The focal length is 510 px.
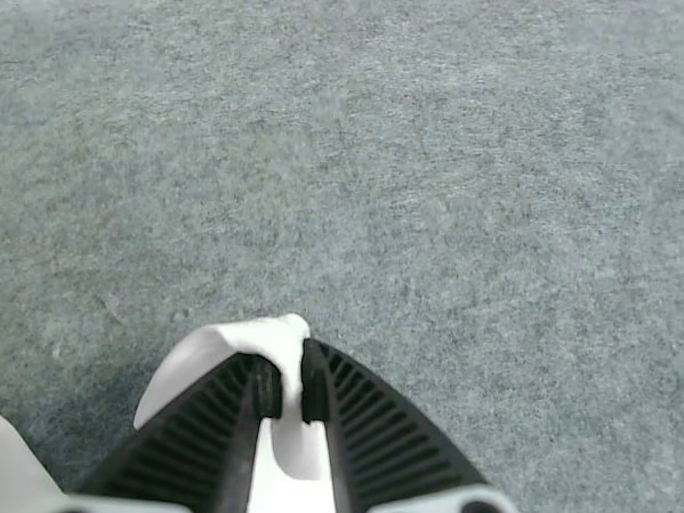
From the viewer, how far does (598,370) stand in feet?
0.74

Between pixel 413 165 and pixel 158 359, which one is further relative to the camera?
pixel 413 165

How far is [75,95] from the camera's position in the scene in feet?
0.98

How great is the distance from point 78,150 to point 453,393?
22.7 cm

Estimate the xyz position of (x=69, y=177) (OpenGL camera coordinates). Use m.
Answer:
(-0.139, 0.040, -0.268)

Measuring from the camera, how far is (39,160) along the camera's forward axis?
0.27 m

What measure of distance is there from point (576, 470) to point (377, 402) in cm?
14.3

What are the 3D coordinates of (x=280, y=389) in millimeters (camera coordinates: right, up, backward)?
(-15, -32, -124)

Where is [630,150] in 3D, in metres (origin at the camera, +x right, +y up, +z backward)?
(0.165, 0.061, -0.290)

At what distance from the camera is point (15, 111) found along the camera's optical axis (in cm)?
29.0

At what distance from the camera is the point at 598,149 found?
0.29 m

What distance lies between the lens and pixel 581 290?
0.24 meters

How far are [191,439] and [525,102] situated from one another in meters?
0.28

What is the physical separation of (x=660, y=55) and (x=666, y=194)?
121 mm

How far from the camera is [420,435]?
3.69 inches

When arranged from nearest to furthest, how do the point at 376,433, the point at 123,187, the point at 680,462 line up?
the point at 376,433
the point at 680,462
the point at 123,187

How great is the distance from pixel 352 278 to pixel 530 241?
0.305 ft

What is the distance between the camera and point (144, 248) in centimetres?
24.8

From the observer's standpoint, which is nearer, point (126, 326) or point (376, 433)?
point (376, 433)

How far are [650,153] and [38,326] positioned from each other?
32.5 cm

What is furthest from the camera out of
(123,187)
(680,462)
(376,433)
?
(123,187)

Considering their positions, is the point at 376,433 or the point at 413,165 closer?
the point at 376,433

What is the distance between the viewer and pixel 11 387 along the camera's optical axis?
21.3cm
